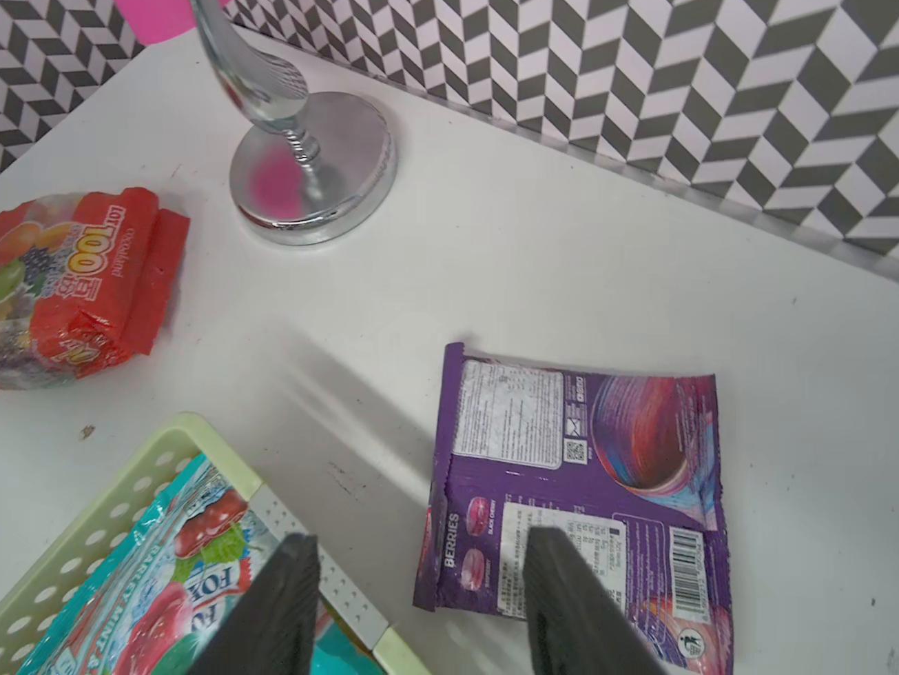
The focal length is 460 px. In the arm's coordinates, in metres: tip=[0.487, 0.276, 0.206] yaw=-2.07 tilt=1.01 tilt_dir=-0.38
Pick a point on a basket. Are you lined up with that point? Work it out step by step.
Basket: pixel (13, 627)
Spot straight below the gripper: (457, 566)
Error right in the image: about -0.225 m
Error up in the image: about -0.029 m
Image right, in the arm's axes = (cos(yaw), sin(yaw)) = (cos(-2.07), sin(-2.07)) = (-0.479, -0.878)
Image up, in the arm's axes = (-sin(yaw), cos(yaw)) = (0.878, -0.479)
Move = error right * image right + error up * image up = -0.225 * (-0.479, -0.878) + (-0.029) * (0.878, -0.479) = (0.082, 0.211) m
Target = tip + move = (0.487, 0.276) + (0.082, 0.211) = (0.569, 0.487) m
Length of the move = sqrt(0.082^2 + 0.211^2) = 0.226 m
Lined up (within 0.02 m)? 0.226 >= 0.02, so no
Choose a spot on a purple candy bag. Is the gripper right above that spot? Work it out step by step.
Purple candy bag: pixel (587, 455)
Spot straight below the gripper: (457, 566)
Error right in the image: about 0.079 m
Error up in the image: about 0.053 m
Image right, in the arm's axes = (cos(yaw), sin(yaw)) = (cos(-2.07), sin(-2.07)) = (-0.479, -0.878)
Image up, in the arm's axes = (-sin(yaw), cos(yaw)) = (0.878, -0.479)
Move = error right * image right + error up * image up = 0.079 * (-0.479, -0.878) + 0.053 * (0.878, -0.479) = (0.009, -0.095) m
Target = tip + move = (0.487, 0.276) + (0.009, -0.095) = (0.496, 0.181) m
Length of the move = sqrt(0.009^2 + (-0.095)^2) = 0.095 m
Lined up (within 0.02 m)? 0.095 >= 0.02, so no
